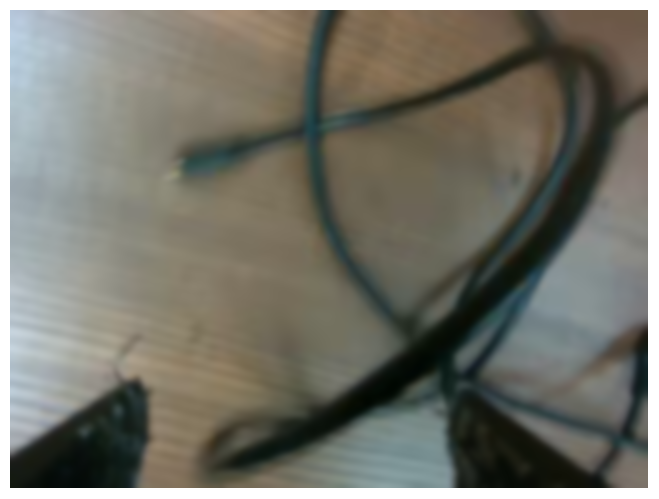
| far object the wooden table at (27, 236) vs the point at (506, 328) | the point at (506, 328) |
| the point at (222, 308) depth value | 0.198 meters |
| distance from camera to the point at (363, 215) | 0.206 meters |
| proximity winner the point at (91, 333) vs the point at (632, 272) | the point at (91, 333) |
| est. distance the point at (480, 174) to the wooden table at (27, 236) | 0.200 meters |
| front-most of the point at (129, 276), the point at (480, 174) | the point at (129, 276) |
